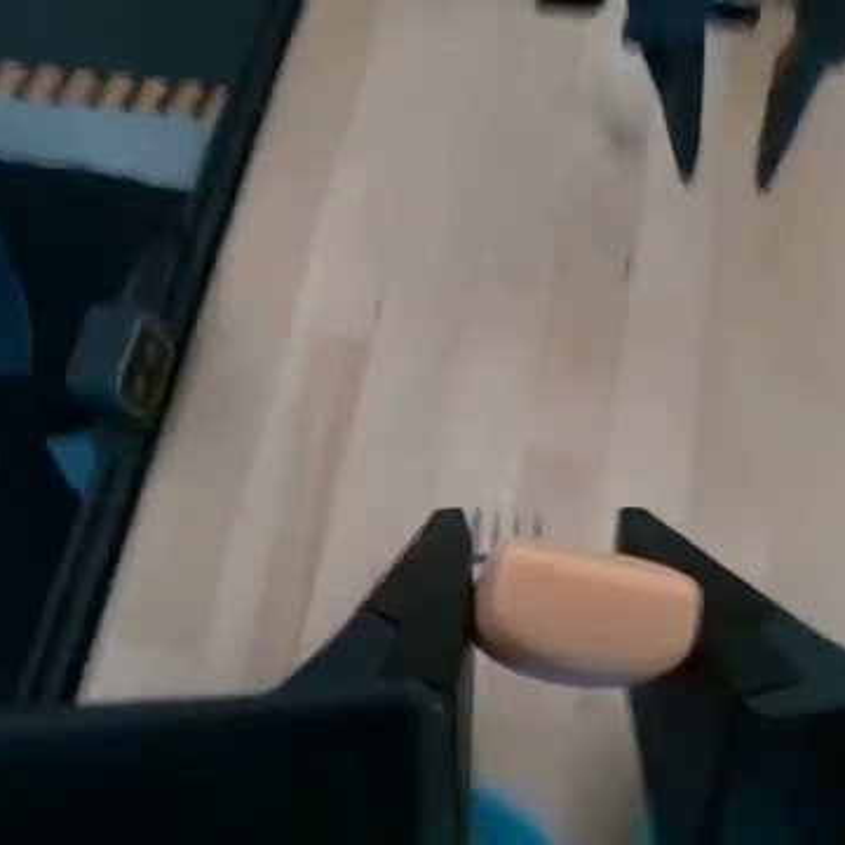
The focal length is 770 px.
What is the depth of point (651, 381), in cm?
43.0
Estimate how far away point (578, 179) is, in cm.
46.5
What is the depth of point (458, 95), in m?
0.476
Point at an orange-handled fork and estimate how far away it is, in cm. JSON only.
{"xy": [583, 606], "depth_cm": 7.1}
